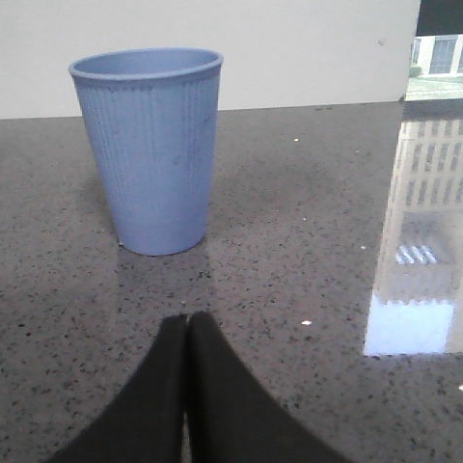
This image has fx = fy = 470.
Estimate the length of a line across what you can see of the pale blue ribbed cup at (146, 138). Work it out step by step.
Real size ≈ 12.3 cm
Edges: (146, 49), (146, 254)
Apparent size = 254 − 49 = 205 px
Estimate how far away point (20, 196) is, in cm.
37.2
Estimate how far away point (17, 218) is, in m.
0.337
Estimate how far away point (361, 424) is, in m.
0.174
